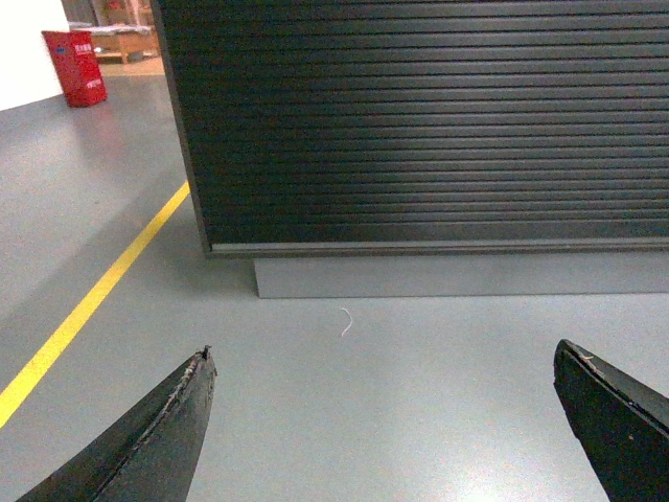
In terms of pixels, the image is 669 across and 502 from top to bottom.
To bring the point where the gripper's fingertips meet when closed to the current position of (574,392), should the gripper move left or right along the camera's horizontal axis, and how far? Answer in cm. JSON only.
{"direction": "right", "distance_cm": 4.2}

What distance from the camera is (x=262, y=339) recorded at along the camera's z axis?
0.927 m

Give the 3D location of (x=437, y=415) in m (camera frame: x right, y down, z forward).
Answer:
(0.167, 0.283, 0.751)

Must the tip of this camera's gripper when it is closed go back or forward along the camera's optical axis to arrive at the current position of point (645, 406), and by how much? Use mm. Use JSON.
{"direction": "back", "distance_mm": 26}

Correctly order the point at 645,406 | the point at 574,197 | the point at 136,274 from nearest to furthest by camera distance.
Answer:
1. the point at 645,406
2. the point at 574,197
3. the point at 136,274

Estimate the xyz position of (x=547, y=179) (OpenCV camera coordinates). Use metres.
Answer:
(0.412, -0.162, 0.848)

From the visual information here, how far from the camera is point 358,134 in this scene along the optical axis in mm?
805

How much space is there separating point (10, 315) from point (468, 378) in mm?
1078

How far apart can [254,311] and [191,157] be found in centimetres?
38.5

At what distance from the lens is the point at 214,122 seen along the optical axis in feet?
2.617

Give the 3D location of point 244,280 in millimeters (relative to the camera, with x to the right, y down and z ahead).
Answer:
(-269, 59, 1124)

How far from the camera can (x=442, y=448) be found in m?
0.698

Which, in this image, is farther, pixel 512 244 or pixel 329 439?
pixel 512 244

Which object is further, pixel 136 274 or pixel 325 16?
pixel 136 274

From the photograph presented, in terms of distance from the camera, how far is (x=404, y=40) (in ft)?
2.375

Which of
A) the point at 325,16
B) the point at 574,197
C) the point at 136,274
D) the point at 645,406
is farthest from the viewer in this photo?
the point at 136,274

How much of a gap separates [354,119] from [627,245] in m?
0.660

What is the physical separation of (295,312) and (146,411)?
937 millimetres

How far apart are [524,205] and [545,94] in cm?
22.0

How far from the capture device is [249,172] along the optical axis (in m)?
0.845

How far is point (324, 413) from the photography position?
0.758 metres

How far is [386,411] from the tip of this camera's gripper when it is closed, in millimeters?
712

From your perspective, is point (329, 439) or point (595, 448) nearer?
point (595, 448)

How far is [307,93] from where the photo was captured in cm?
76.9

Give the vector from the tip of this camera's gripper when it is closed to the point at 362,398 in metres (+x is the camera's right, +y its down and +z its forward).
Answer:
(0.024, 0.241, 0.684)

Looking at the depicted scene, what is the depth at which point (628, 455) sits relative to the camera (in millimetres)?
77

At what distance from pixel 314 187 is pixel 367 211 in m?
0.123
